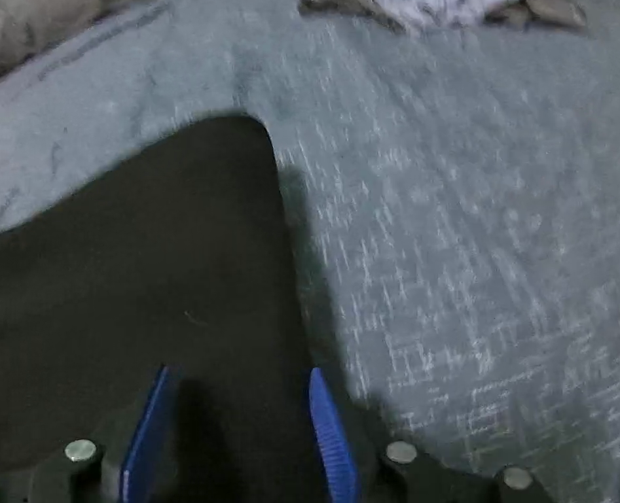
Q: Camera-to-spot at (421,480) range (centimeters)?
A: 6.8
Q: Say whether the spot at (499,326) sits closer to the lens than the spot at (200,46) does. Reply YES or NO.
A: YES
Q: distance from camera to the spot at (330,232) (centimeters)?
A: 21.1
Q: What's the range from the camera to the spot at (444,455) (centimeters)?
A: 13.9
Q: Find the depth of the spot at (220,339). In centimeters, please.
A: 14.1
